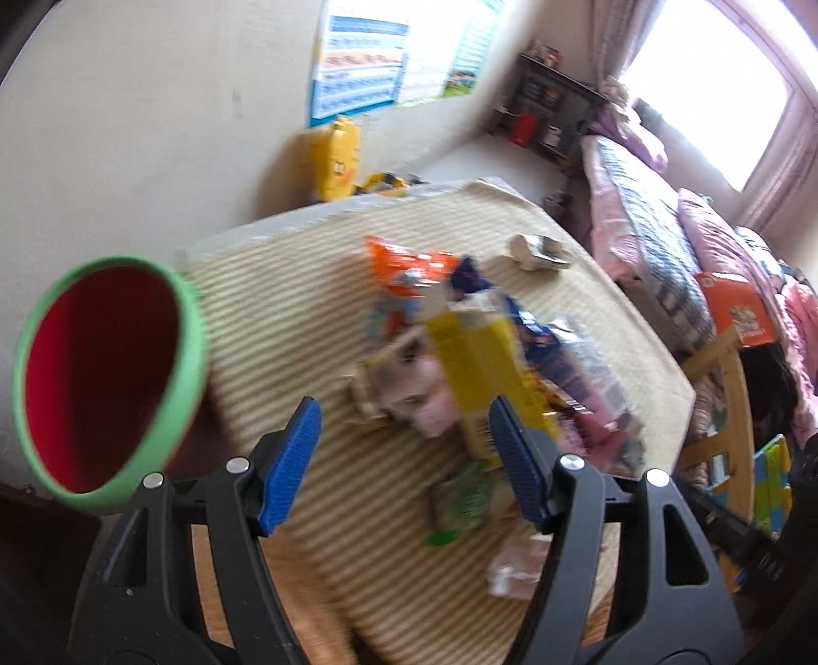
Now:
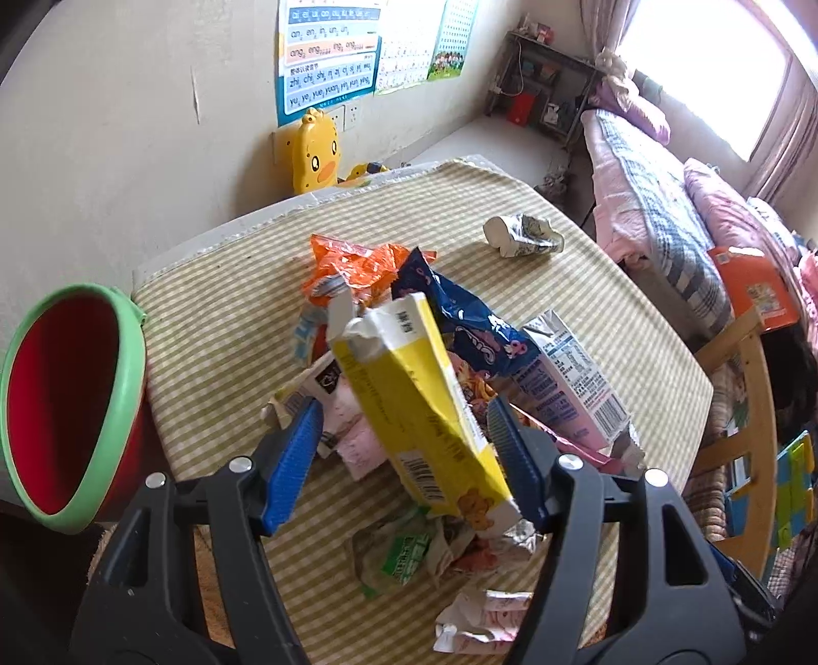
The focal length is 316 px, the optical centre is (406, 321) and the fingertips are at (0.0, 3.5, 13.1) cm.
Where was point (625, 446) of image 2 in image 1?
[627, 422]
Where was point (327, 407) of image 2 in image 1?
[404, 378]
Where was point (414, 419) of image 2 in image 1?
[492, 381]
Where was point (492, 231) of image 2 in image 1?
[515, 247]
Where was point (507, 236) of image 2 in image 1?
[528, 252]
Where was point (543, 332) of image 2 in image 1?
[563, 329]
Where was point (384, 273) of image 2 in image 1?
[442, 273]
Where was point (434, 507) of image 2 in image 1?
[493, 460]
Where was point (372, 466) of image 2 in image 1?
[446, 425]
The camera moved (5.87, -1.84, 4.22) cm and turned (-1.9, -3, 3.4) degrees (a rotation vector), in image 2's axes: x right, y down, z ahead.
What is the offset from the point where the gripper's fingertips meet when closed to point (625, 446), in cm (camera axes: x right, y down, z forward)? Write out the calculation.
In image 1: (627, 422)
Lens distortion: too large to triangulate
Depth ≈ 16.8 cm
Right of the camera ≈ 15.2 cm
Down from the camera ≈ 8.7 cm
Offset = (right, down, depth) − fingertips = (15.2, 8.7, 16.8) − (0.0, 3.5, 13.1) = (15.2, 5.2, 3.7) cm
Between the fingers? no
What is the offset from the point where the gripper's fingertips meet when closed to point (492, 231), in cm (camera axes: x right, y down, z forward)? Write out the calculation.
In image 1: (515, 247)
Lens distortion: too large to triangulate
Depth ≈ 32.2 cm
Right of the camera ≈ 9.2 cm
Down from the camera ≈ -9.7 cm
Offset = (right, down, depth) − fingertips = (9.2, -9.7, 32.2) − (0.0, 3.5, 13.1) = (9.2, -13.2, 19.1) cm
Between the fingers? no
